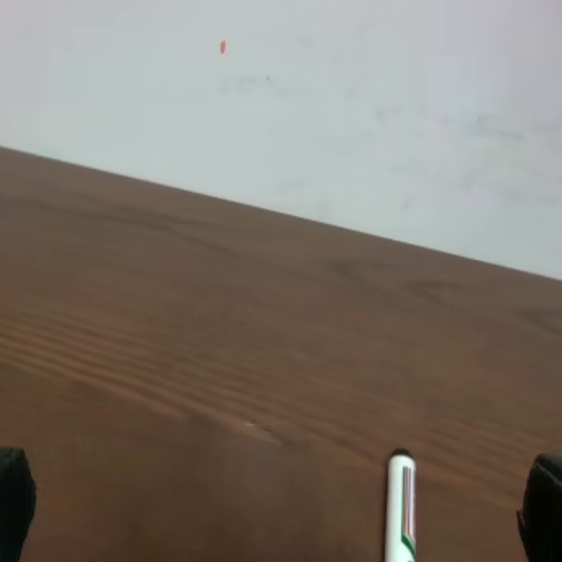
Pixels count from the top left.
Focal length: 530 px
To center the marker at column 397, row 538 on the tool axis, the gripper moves 63 mm to the right and 156 mm down.
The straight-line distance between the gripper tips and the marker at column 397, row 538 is 203 mm.
